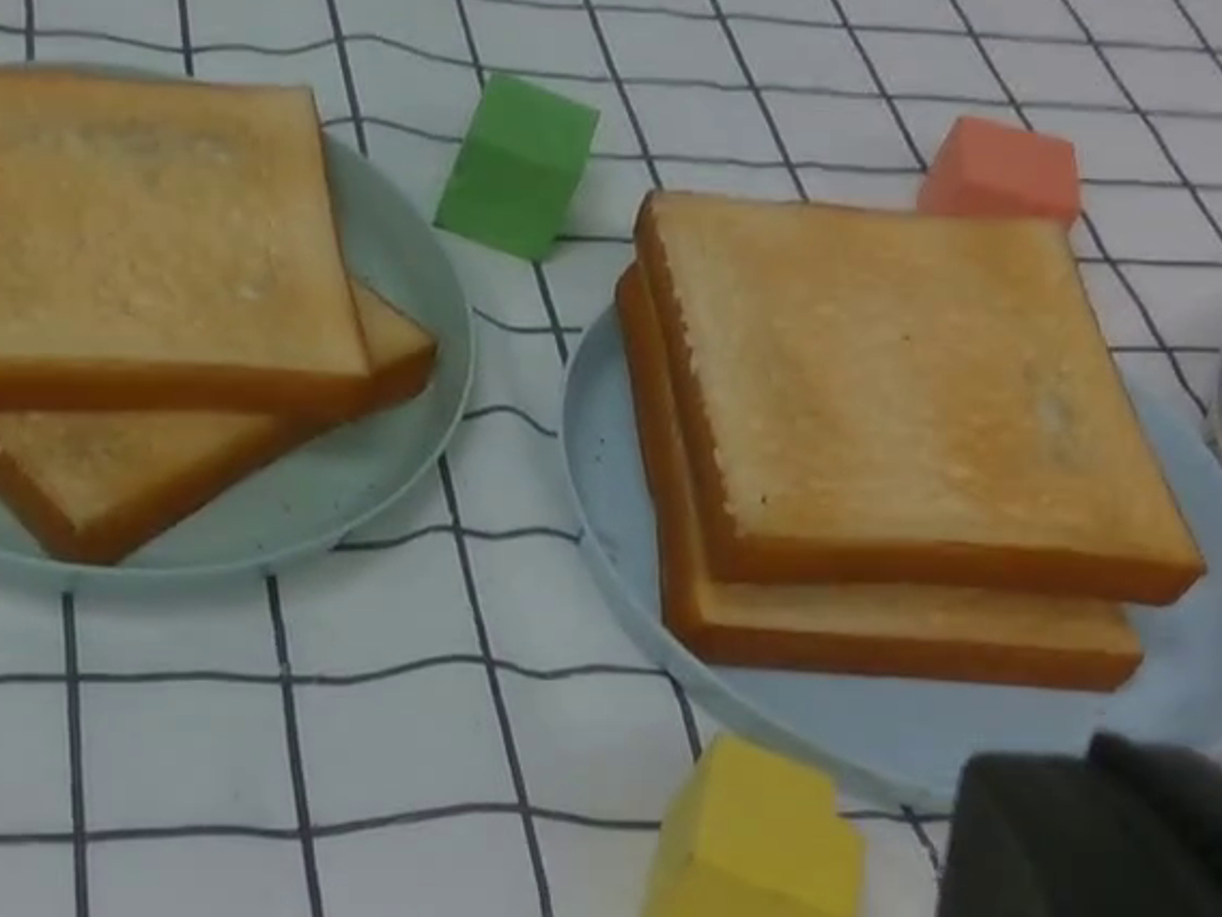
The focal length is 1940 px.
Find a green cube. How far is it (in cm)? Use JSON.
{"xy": [530, 132], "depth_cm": 53.8}
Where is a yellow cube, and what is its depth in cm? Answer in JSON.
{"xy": [749, 907], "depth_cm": 39.1}
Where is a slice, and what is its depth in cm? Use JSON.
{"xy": [117, 276], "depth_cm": 46.5}
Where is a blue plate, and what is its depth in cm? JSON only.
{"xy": [891, 735], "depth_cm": 46.0}
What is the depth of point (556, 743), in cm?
43.9
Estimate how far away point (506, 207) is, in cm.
54.6
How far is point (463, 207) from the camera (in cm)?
55.0
